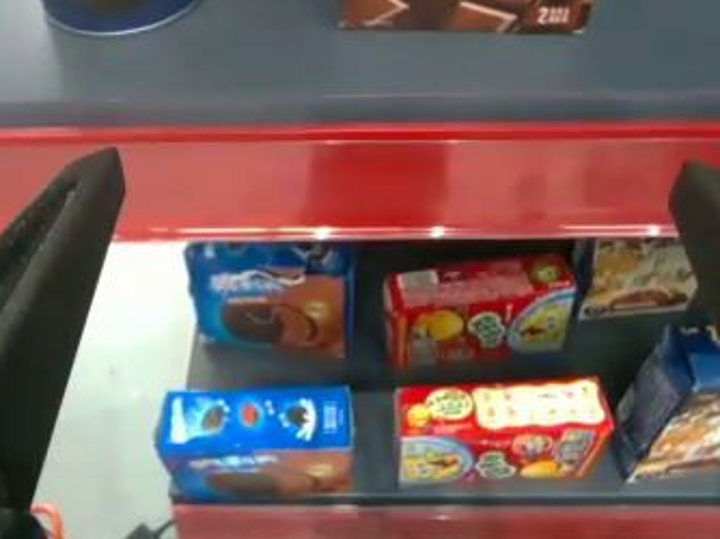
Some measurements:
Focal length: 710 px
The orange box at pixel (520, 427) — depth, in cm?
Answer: 46.2 cm
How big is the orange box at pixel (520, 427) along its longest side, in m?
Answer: 0.141 m
